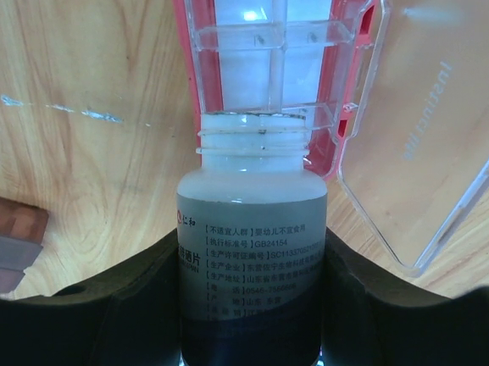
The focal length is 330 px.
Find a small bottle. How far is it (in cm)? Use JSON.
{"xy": [251, 208], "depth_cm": 8.9}
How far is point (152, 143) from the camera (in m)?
0.154
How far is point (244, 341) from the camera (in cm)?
9.3
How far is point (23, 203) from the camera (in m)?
0.166
